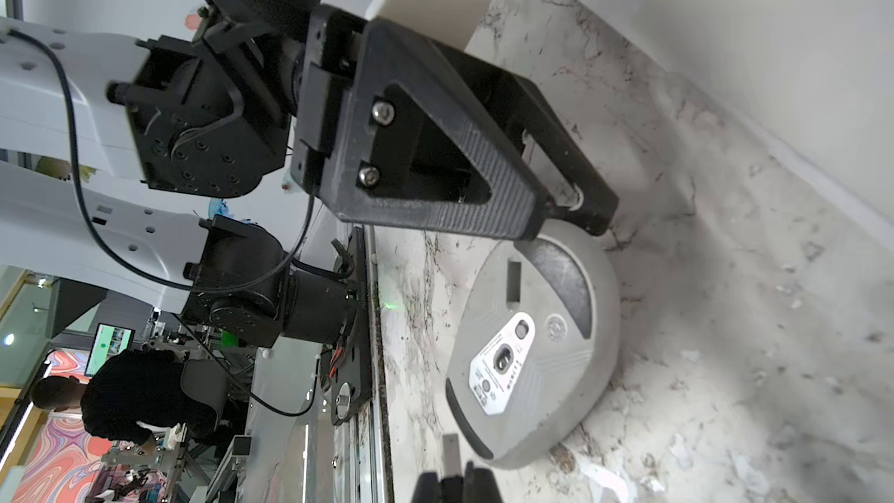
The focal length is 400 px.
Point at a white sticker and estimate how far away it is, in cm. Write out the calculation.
Pixel: (495, 366)
Edge pixels: (480, 404), (519, 312)
Span in pixels = √((519 - 480)² + (404 - 312)²) = 100 px
Real span ≈ 4.2 cm
Distance = focal length × real span / span in pixels = 400 × 4.2 / 100 = 16.8 cm
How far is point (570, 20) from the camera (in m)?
0.24
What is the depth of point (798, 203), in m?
0.12
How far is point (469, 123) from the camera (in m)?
0.11
